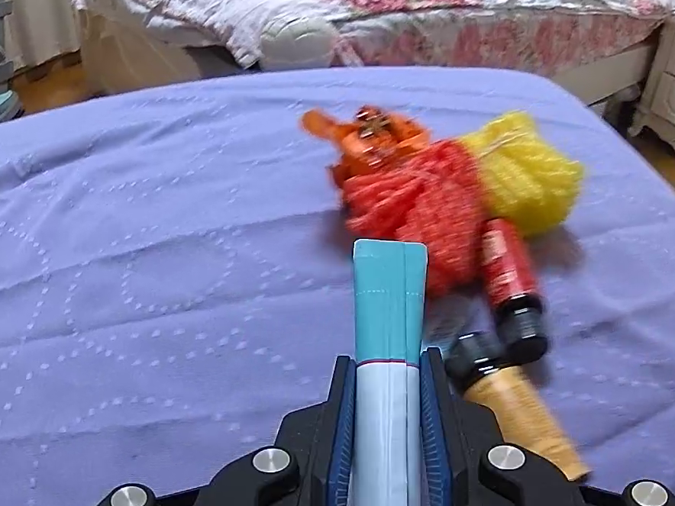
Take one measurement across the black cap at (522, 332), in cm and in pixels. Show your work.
Actual size ~ 2.2 cm
Endpoints: (514, 311), (534, 361)
Size in pixels = sqrt((534 - 514)**2 + (361 - 311)**2) = 54 px
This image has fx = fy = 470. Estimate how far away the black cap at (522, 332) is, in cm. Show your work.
Depth = focal length * actual size / size in pixels = 470 * 2.2 / 54 = 19.1 cm
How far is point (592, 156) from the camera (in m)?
0.314
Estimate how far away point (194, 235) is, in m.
0.229
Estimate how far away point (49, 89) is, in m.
1.926
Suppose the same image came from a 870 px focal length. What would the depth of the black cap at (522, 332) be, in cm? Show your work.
Depth = focal length * actual size / size in pixels = 870 * 2.2 / 54 = 35.4 cm
